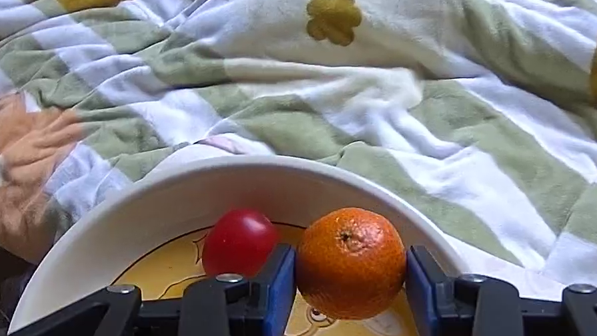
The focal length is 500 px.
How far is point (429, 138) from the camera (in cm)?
46.8
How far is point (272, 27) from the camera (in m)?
0.54
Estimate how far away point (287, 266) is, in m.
0.12
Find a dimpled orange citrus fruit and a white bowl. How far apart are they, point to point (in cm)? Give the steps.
Dimpled orange citrus fruit: at (349, 253), depth ≈ 12.7 cm
White bowl: at (179, 202), depth ≈ 20.4 cm
Difference across the image ≈ 7.2 cm
Depth difference = 20.4 − 12.7 = 7.7 cm
Total distance = √(difference across the image² + depth difference²) = √(7.2² + 7.7²) = 10.5 cm
